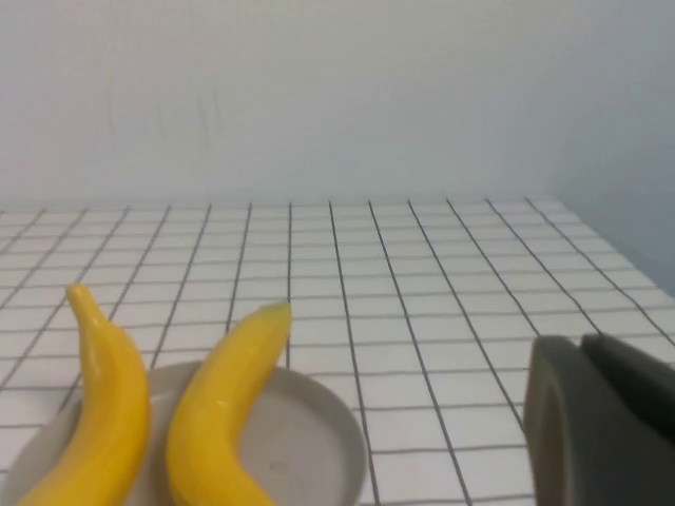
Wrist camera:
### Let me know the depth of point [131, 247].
611 mm

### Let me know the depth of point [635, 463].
76 mm

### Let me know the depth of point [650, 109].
670 mm

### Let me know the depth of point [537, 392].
114 mm

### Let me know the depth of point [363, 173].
692 mm

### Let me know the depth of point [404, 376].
432 mm

